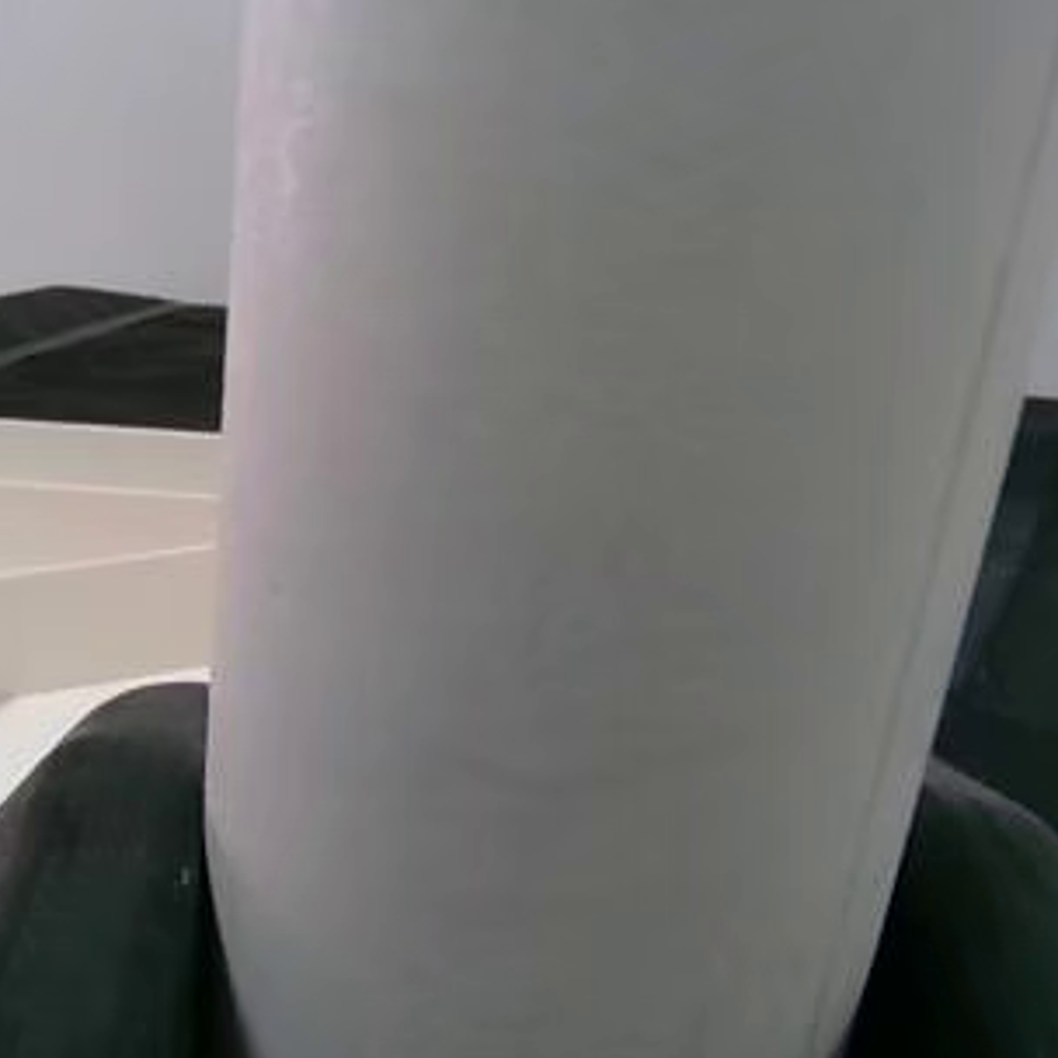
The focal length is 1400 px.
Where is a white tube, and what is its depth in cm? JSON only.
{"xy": [659, 144], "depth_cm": 5.2}
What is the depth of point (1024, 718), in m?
0.401
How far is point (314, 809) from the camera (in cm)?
6.1
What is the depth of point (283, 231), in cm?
5.9
